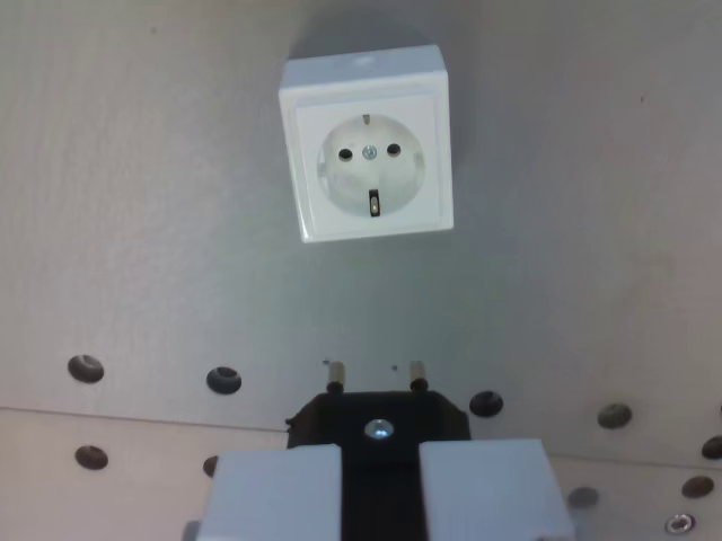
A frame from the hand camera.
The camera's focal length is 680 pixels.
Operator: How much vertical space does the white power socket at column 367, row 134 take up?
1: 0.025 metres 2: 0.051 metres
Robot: 2
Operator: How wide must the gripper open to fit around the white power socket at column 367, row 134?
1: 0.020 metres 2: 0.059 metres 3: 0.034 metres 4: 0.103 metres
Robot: 2
